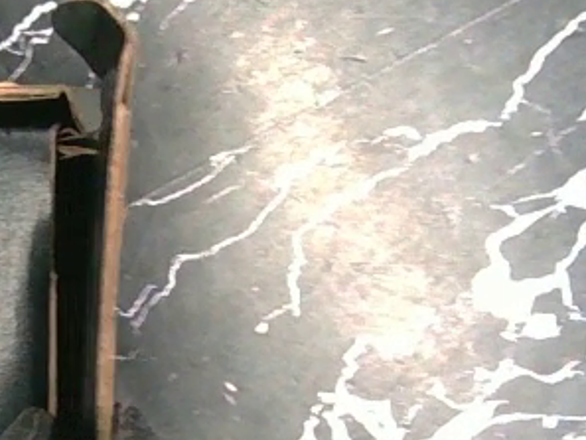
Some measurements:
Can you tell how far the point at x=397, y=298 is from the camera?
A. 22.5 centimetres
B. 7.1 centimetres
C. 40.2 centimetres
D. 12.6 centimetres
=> A
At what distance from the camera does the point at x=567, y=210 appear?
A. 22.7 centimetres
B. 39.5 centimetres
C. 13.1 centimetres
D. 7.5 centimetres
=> A
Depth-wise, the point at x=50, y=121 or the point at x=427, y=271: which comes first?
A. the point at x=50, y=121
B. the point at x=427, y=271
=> A
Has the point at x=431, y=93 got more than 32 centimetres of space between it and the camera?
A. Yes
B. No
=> B
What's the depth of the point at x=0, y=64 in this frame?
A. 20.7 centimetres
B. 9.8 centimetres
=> A
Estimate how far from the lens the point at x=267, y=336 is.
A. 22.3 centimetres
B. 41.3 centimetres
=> A
